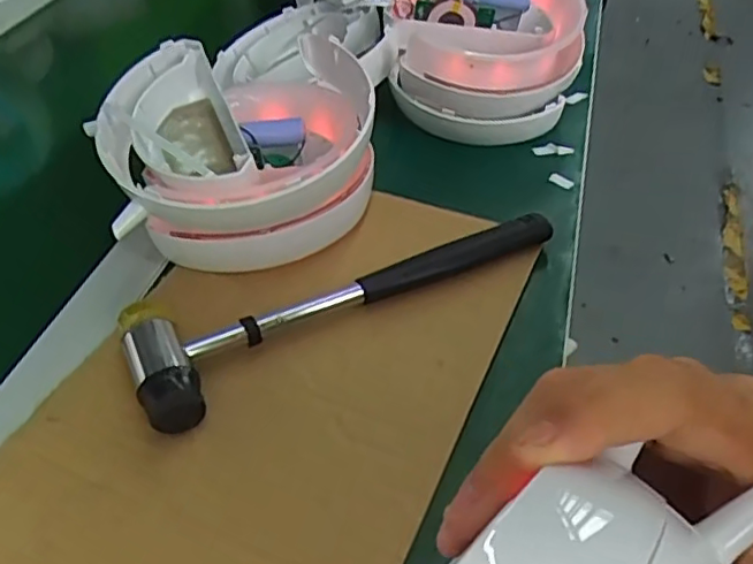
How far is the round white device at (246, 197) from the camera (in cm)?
44.5
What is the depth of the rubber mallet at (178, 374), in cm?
39.5
